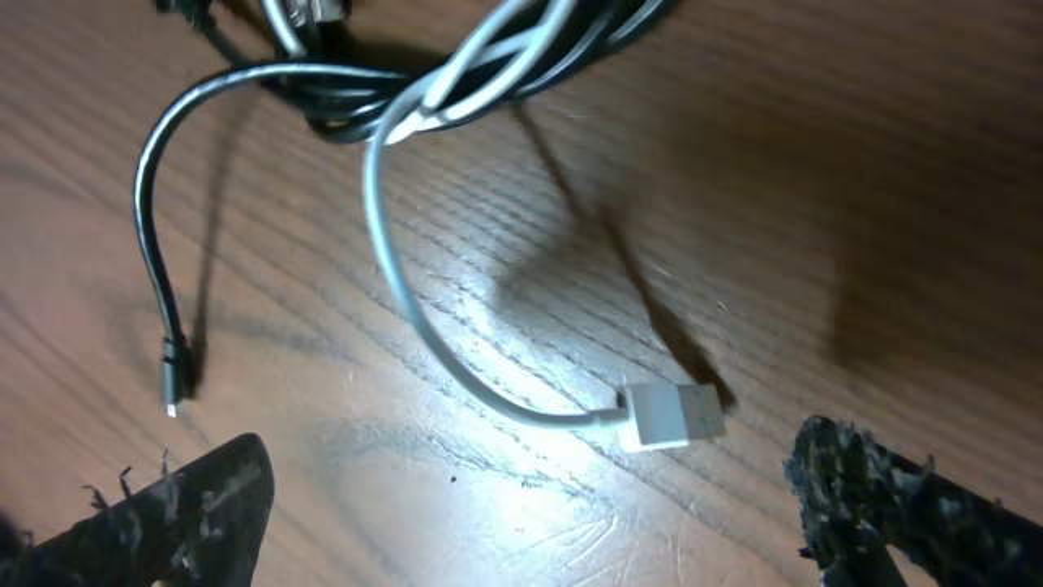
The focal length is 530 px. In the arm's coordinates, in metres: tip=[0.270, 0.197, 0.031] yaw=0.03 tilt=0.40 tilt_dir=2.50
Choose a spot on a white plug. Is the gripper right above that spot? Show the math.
White plug: pixel (675, 413)
Going straight down, the gripper lands at: (571, 398)
Error right in the picture ≈ 0.026 m
Error up in the picture ≈ 0.004 m
Picture right, in the arm's axes = (cos(yaw), sin(yaw)) = (cos(0.03), sin(0.03)) = (1.000, 0.030)
Picture up, in the arm's axes = (-sin(yaw), cos(yaw)) = (-0.030, 1.000)
Move = error right × picture right + error up × picture up = 0.026 × (1.000, 0.030) + 0.004 × (-0.030, 1.000) = (0.026, 0.005) m
Goal = tip + move = (0.270, 0.197) + (0.026, 0.005) = (0.296, 0.202) m
Length of the move = √(0.026² + 0.005²) = 0.026 m
Lined up (within 0.02 m)? 0.026 ≥ 0.02, so no
